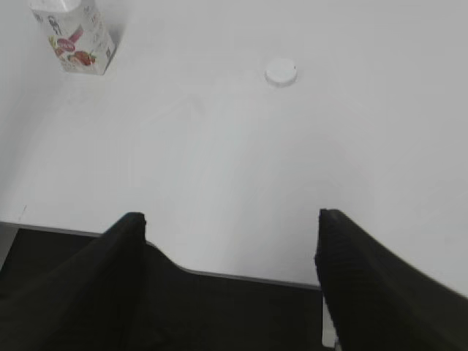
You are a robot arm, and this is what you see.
How close are the fingertips to the cap, distance-wise?
(A) 22.5 centimetres
(B) 35.6 centimetres
(B)
find the forward offset of the bottle from the fingertips along the gripper's axis
(A) 81.5 centimetres
(B) 33.9 centimetres
(C) 126.4 centimetres
(D) 52.5 centimetres
(B)
Quick one: lateral offset from the jaws to the bottle?
(A) 17.2 centimetres to the right
(B) 17.2 centimetres to the left
(B)
